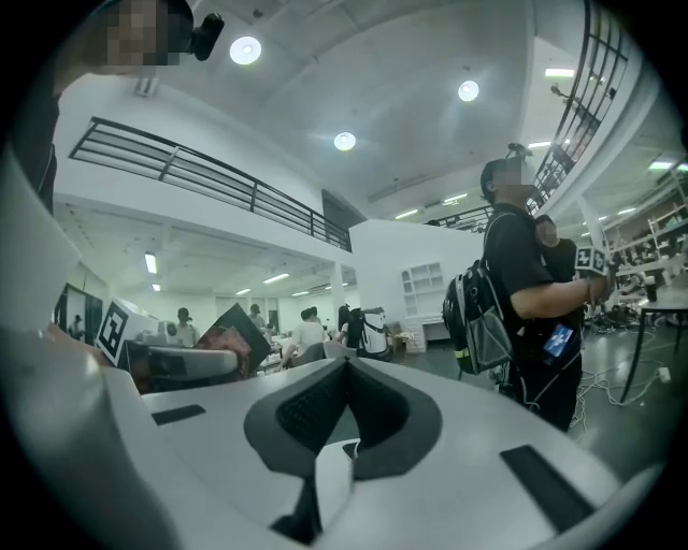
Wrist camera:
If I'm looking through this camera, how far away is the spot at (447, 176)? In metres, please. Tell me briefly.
Approximately 5.91 m.
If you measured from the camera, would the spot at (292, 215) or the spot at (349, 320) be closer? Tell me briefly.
That would be the spot at (349, 320).
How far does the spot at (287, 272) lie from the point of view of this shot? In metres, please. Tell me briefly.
Somewhere near 4.92 m.
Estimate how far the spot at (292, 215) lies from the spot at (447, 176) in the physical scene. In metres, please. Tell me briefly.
About 6.94 m apart.
